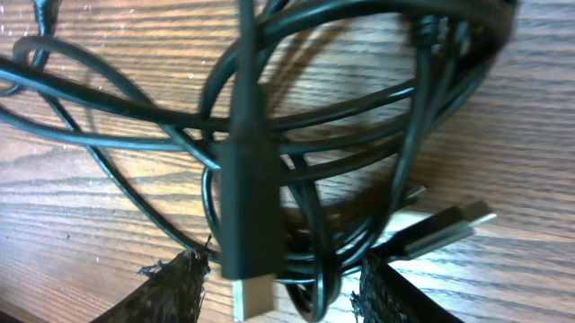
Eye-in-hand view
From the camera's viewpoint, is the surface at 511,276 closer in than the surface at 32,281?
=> yes
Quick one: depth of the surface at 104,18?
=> The surface at 104,18 sits about 13.4 cm away.
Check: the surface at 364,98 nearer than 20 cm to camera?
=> yes
